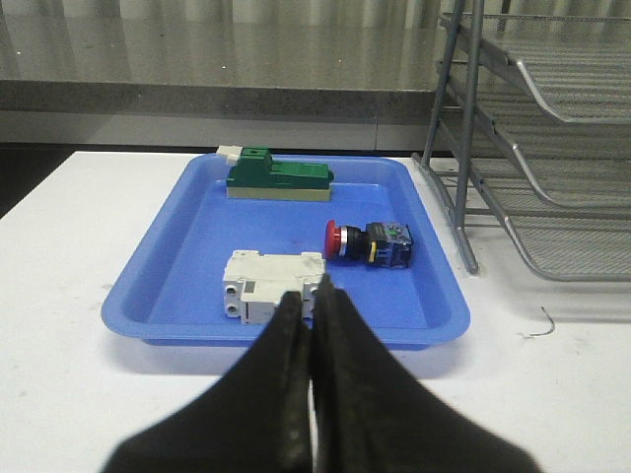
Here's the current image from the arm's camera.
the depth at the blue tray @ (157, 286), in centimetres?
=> Its depth is about 39.9 cm.
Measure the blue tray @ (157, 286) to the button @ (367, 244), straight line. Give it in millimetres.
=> Approximately 183 mm.
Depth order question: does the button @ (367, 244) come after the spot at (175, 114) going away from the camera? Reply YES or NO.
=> NO
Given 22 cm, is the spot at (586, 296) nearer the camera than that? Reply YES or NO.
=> NO
